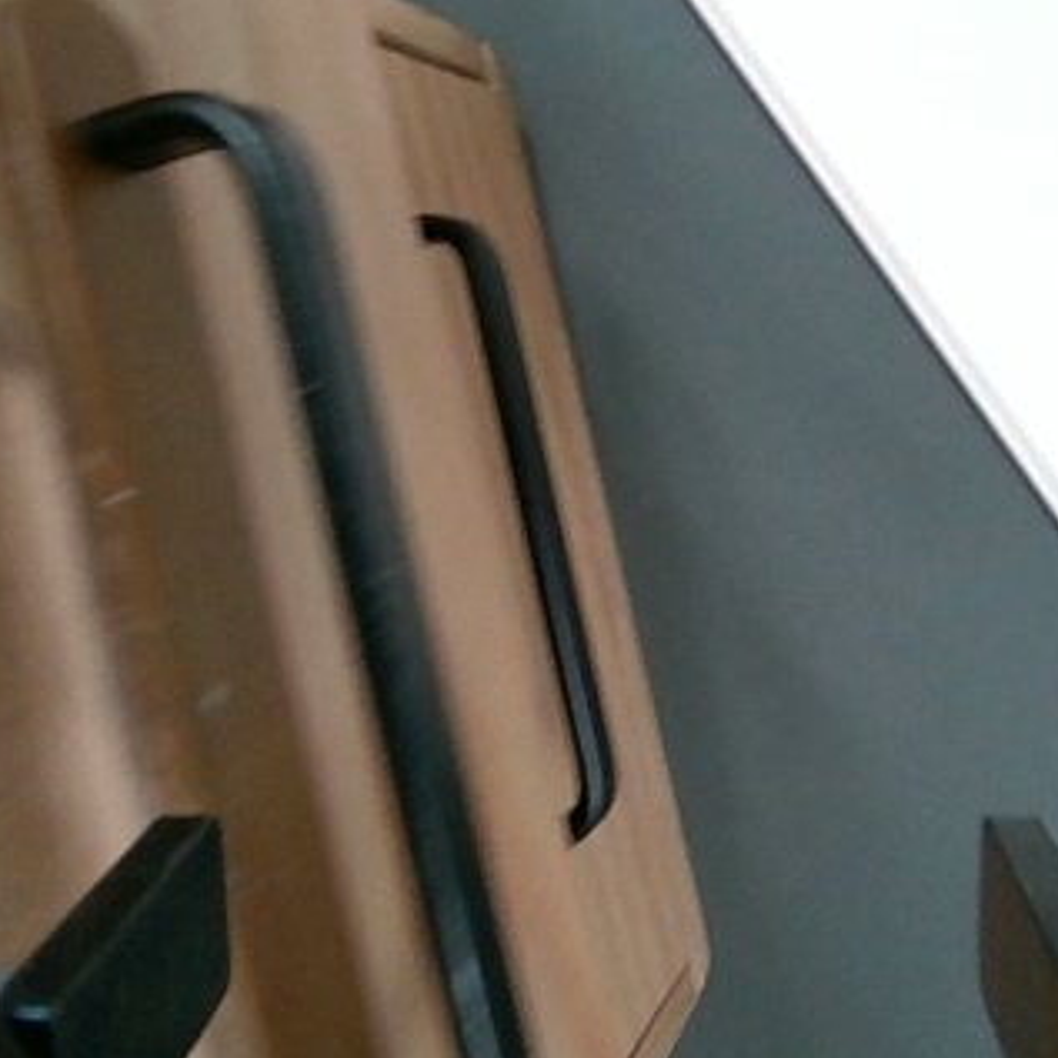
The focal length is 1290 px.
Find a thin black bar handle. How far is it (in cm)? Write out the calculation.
Pixel: (458, 231)
Opposite edges: (455, 218), (604, 817)
Size in pixels = sqrt((604 - 455)^2 + (817 - 218)^2) = 617 px
True size: about 16.8 cm
Depth = focal length * true size / size in pixels = 1290 * 16.8 / 617 = 35.1 cm
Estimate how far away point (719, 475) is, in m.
0.453
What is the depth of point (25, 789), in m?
0.178
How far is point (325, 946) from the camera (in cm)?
20.6
